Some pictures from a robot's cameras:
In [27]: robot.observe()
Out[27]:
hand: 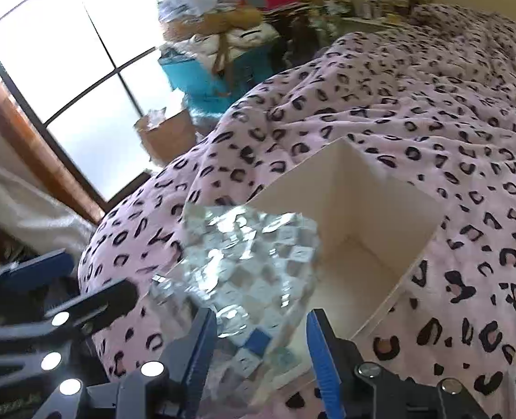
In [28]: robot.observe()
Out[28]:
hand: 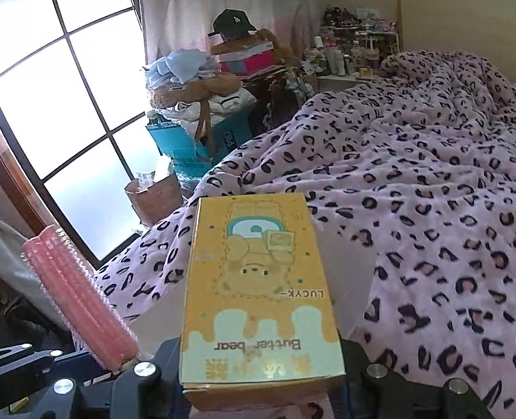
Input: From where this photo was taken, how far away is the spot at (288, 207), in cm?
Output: Relative to the camera, the spot at (288, 207) sits at a depth of 11.4 centimetres.
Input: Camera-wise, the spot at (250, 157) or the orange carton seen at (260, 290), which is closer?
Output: Depth-wise, of the spot at (250, 157) and the orange carton seen at (260, 290), the nearer is the orange carton seen at (260, 290).
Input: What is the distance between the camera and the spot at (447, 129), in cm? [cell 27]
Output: The photo places the spot at (447, 129) at a depth of 44.8 centimetres.
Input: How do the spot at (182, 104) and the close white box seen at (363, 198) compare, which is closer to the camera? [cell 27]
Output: Comparing the spot at (182, 104) and the close white box seen at (363, 198), the smaller distance from the camera belongs to the close white box seen at (363, 198).
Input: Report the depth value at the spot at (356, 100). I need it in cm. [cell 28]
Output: The spot at (356, 100) is at a depth of 84.2 centimetres.
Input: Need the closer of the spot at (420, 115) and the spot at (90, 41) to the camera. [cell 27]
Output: Of the spot at (420, 115) and the spot at (90, 41), the shallower in depth is the spot at (420, 115).
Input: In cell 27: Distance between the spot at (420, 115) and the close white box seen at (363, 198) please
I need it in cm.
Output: Measured point to point, the spot at (420, 115) and the close white box seen at (363, 198) are 39.6 centimetres apart.
